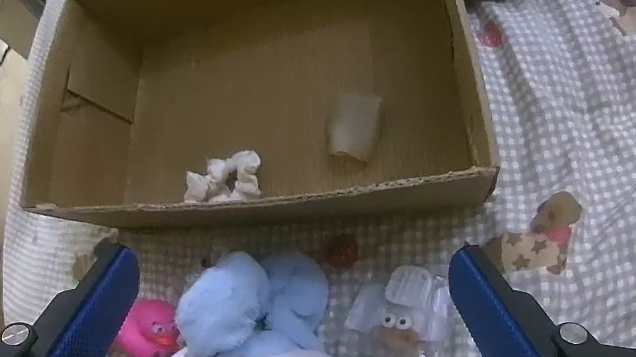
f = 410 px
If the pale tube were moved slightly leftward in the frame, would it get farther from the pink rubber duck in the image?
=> no
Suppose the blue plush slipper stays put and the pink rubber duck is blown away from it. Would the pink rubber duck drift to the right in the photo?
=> no
